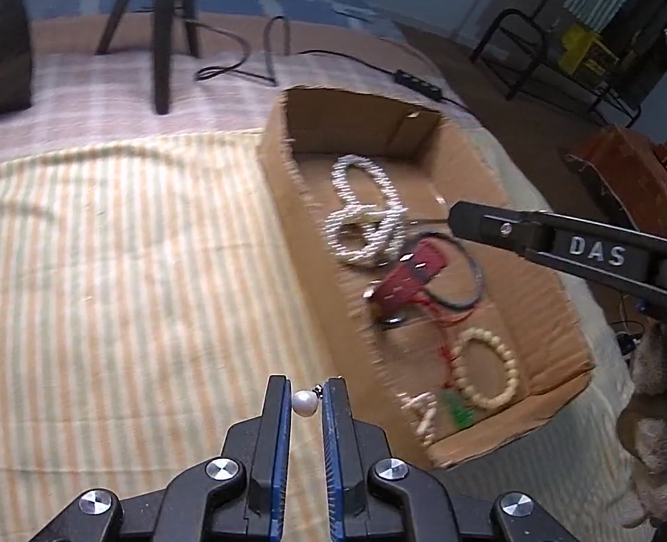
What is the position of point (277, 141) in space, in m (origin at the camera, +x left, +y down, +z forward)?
(0.035, -0.083, 0.253)

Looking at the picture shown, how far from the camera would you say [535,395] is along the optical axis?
0.279 metres

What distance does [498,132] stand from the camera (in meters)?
1.379

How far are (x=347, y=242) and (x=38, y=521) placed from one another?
0.259 m

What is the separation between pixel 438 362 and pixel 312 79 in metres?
0.327

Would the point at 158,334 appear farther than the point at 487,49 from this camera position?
No

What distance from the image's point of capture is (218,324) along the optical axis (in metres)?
0.225

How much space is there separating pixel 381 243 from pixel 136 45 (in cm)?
33.7

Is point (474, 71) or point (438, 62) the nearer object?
point (438, 62)

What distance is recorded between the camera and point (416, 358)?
25.8cm

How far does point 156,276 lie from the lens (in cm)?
22.7

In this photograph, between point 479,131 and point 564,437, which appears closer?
point 564,437

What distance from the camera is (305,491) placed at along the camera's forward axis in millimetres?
193

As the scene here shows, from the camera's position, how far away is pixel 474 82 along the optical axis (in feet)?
5.237

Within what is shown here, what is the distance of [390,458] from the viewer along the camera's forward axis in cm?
8.2

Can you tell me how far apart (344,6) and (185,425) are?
77.6cm

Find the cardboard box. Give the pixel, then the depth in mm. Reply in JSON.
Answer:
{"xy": [289, 179], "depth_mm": 233}

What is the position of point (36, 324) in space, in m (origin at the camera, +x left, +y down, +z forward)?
(0.162, 0.028, 0.180)
